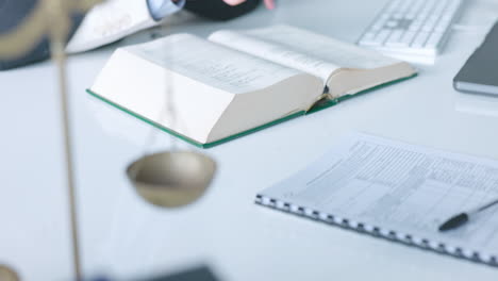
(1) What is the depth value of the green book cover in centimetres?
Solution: 112.4cm
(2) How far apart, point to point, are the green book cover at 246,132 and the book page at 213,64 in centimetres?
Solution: 11.1cm
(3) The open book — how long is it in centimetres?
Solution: 38.0cm
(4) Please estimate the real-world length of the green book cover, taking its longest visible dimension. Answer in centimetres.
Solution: 39.0cm
